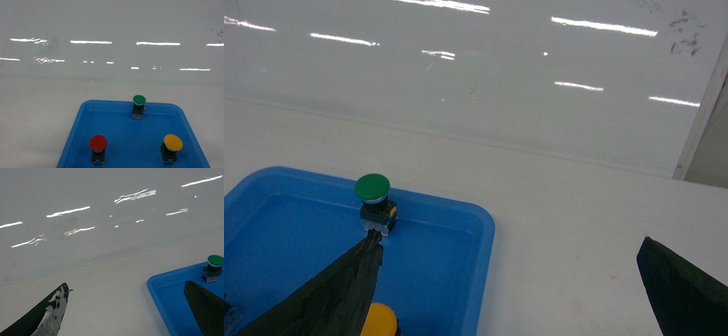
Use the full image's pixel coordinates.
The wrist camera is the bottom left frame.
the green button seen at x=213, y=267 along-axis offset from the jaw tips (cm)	21.6
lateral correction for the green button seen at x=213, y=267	right
